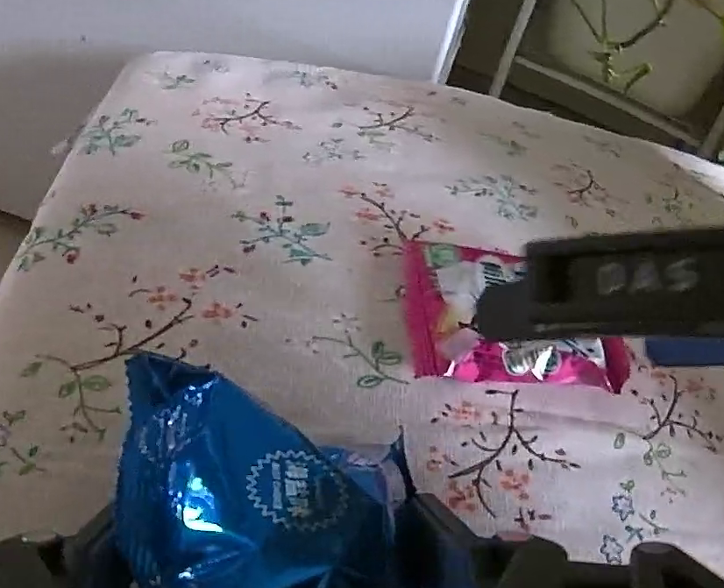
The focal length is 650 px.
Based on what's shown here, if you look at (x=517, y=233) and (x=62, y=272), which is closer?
(x=62, y=272)

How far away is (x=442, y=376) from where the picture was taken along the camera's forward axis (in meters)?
0.221

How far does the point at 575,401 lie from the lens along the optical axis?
0.750ft

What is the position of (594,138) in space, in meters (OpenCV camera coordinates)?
(0.166, -0.112, 0.434)

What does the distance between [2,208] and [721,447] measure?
0.652m

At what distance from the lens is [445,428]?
206mm

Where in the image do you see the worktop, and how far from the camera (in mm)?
(289,184), 287 mm

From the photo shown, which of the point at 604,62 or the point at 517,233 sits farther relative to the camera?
the point at 604,62

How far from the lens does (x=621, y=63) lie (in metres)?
0.638

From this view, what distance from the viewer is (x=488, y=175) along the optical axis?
0.342m

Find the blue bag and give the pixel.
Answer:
[267,517]

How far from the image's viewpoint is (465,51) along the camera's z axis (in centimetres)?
66.5

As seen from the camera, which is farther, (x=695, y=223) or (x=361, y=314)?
(x=695, y=223)

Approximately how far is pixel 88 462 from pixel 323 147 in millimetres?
206

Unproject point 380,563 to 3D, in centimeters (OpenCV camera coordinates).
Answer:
(0.4, 5.0, 11.6)

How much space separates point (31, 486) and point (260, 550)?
0.290ft

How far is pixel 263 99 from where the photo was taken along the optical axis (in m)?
0.353

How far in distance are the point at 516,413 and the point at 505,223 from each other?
11.9cm

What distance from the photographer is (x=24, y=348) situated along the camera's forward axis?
0.615 ft
